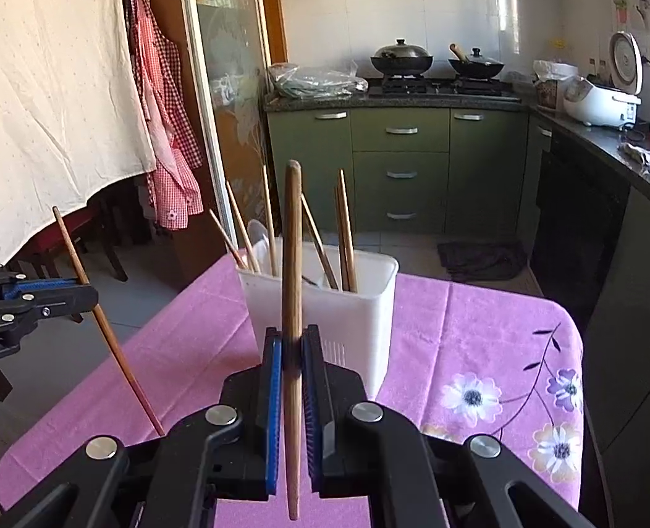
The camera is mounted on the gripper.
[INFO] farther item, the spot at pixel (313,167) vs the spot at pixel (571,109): the spot at pixel (313,167)
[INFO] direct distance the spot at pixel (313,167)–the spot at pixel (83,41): 1.226 metres
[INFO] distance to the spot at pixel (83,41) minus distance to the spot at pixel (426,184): -0.909 metres
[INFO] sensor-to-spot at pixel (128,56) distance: 1.040 metres
